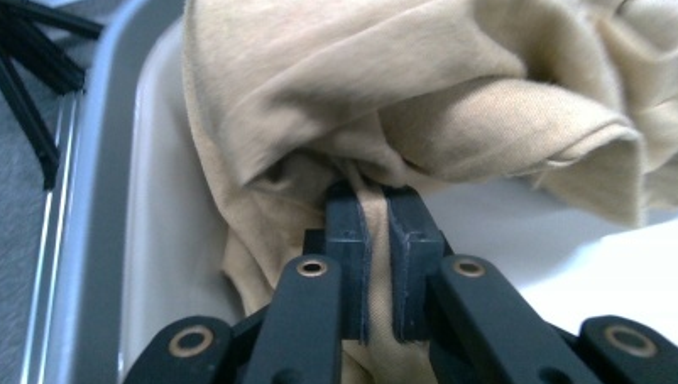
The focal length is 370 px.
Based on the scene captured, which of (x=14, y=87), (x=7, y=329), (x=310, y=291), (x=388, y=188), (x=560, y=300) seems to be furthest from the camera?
(x=14, y=87)

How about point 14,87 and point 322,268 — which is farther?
point 14,87

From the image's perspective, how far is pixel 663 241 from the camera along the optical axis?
0.141m

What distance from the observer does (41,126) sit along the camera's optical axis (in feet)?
3.095

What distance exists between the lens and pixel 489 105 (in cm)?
7.4

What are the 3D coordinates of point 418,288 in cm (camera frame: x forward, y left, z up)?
(7.7, -1.6, -2.0)

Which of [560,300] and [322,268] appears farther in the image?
[560,300]

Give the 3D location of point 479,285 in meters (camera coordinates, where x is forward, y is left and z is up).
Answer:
(0.065, -0.025, -0.016)

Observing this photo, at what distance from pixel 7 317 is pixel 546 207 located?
1.096 meters

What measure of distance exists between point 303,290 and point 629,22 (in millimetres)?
92

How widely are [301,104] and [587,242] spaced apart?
0.435 feet

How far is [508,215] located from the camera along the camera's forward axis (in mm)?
154

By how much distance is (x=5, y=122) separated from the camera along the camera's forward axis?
42.65 inches

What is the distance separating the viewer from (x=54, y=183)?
0.947 m

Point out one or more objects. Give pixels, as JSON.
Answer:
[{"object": "crumpled tan cotton cloth", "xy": [411, 88]}]

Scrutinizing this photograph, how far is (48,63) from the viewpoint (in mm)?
989

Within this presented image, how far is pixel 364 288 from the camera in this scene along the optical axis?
0.079m

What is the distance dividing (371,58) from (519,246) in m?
0.113
